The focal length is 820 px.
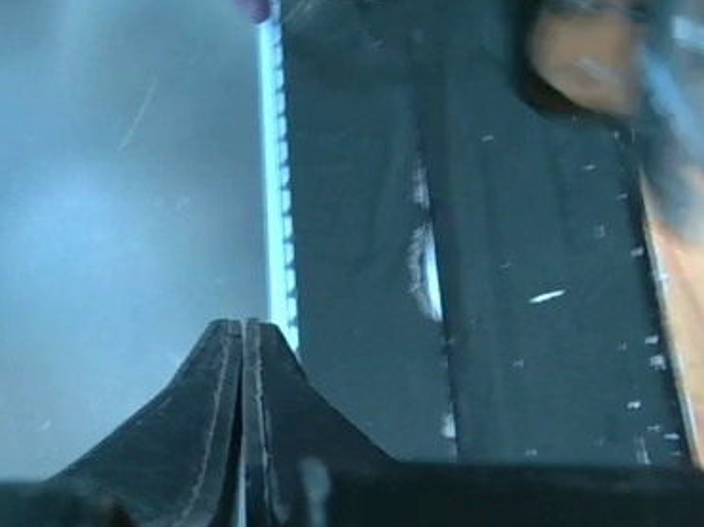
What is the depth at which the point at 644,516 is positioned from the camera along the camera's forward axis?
34 mm

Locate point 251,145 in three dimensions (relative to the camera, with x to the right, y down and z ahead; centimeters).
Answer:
(-4.2, -4.9, 33.1)

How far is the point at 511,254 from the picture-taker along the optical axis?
26.2 cm

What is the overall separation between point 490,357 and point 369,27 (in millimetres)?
135

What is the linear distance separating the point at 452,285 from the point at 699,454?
8.4 cm

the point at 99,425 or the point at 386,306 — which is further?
the point at 99,425

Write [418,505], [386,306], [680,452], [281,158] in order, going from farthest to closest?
[281,158]
[386,306]
[680,452]
[418,505]

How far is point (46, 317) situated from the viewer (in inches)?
14.72

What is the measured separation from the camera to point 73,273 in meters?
0.372

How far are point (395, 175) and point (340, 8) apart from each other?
7.9 cm

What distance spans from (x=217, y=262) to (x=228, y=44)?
100 mm

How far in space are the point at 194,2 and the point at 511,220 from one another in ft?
0.646

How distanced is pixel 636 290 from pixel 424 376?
2.66 inches

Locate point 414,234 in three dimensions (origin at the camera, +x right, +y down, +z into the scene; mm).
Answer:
(20, -10, 280)

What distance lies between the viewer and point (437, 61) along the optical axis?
29.3 cm

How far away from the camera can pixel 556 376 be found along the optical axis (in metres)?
0.247

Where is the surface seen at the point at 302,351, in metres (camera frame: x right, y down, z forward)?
(-0.018, 0.031, 0.290)

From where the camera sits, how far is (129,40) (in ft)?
1.287

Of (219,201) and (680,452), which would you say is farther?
(219,201)

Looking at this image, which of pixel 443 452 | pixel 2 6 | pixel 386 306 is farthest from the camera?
pixel 2 6

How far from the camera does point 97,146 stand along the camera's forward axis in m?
0.385

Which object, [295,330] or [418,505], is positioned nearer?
[418,505]

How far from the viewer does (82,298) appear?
1.195ft
